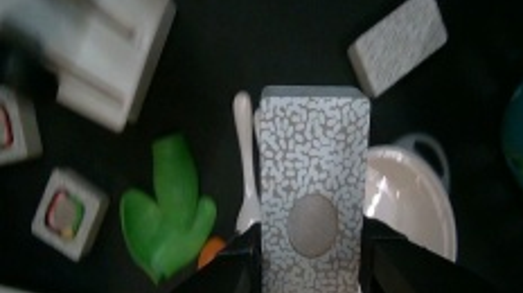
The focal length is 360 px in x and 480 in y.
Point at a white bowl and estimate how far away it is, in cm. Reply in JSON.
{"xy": [418, 199], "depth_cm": 28.6}
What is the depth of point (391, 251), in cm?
10.7
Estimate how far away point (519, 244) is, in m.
0.320
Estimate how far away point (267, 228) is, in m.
0.124
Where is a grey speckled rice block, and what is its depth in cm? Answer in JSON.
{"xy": [307, 233], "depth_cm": 12.4}
